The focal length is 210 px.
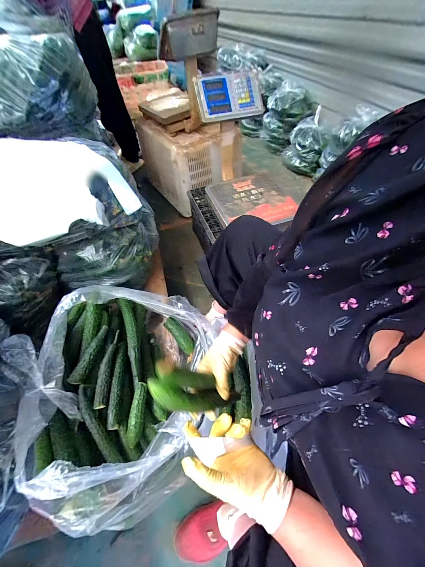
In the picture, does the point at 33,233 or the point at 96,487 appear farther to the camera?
the point at 33,233

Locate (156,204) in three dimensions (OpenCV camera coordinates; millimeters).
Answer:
(-375, -534, 1433)

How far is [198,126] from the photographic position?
1.165 metres

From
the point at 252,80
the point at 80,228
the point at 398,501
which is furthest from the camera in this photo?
the point at 252,80

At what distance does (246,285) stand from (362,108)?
4.600ft

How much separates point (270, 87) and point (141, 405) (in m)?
2.435

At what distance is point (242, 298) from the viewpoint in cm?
45.4

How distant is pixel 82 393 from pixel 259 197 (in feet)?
2.813

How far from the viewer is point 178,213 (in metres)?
1.405

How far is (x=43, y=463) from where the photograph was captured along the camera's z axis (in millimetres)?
417

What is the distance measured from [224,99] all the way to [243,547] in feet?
3.963

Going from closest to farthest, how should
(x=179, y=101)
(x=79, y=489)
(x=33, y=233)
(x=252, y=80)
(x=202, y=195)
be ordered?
1. (x=79, y=489)
2. (x=33, y=233)
3. (x=252, y=80)
4. (x=202, y=195)
5. (x=179, y=101)

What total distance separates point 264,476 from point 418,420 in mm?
234

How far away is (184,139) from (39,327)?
3.619 ft

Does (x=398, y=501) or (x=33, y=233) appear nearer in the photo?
(x=398, y=501)

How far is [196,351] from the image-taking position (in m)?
0.641

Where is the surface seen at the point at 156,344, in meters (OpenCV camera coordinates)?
(-0.187, 0.200, 0.705)

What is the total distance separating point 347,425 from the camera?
18.3cm

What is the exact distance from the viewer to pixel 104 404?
0.501 meters

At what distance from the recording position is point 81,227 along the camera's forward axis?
66.5 centimetres

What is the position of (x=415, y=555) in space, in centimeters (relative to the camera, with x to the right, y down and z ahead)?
(12.6, 16.9, 13.3)

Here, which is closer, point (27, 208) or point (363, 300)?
point (363, 300)

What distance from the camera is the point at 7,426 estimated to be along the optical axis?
1.562 ft
